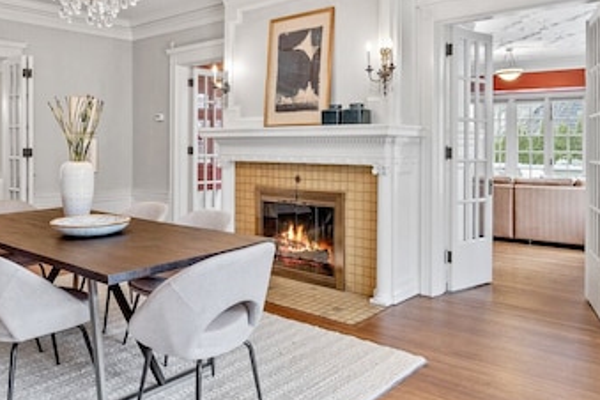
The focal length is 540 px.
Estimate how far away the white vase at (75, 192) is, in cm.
307.4
